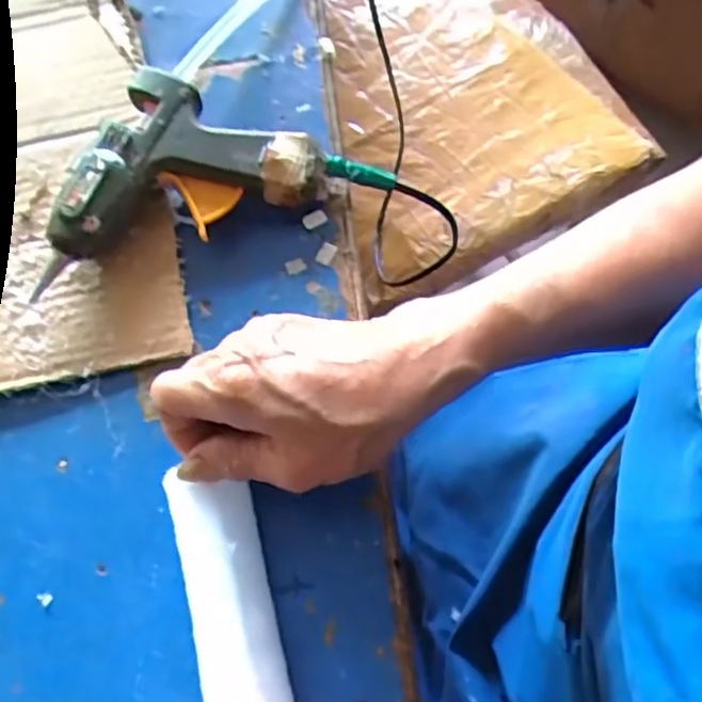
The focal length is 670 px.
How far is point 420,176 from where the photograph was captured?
2.042 feet

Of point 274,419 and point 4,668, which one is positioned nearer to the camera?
point 274,419

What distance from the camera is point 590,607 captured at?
287mm

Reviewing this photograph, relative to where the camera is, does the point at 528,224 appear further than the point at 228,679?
Yes

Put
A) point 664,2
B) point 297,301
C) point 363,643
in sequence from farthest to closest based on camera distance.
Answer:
point 664,2 > point 297,301 > point 363,643

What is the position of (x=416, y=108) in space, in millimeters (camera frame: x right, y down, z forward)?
(63, -232, 646)

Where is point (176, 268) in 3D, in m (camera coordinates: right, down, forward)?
(-0.090, -0.042, 0.346)

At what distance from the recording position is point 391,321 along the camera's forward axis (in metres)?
0.285

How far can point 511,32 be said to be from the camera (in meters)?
0.656

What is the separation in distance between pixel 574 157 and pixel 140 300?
42.6 cm

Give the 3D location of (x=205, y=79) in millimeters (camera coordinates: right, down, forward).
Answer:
(-86, -160, 399)

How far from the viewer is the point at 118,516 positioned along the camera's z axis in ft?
1.017

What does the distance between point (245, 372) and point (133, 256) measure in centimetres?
13.5

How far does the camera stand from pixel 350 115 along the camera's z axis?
654mm

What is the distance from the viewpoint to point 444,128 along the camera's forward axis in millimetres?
633

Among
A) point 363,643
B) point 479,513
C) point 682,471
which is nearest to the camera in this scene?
point 682,471

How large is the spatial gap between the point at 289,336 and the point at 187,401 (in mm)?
48

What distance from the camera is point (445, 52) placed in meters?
0.660

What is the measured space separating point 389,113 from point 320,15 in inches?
9.16

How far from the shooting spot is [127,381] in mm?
332

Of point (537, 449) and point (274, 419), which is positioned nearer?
point (274, 419)

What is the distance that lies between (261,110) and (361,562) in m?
0.257

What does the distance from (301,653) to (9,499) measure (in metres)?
0.155
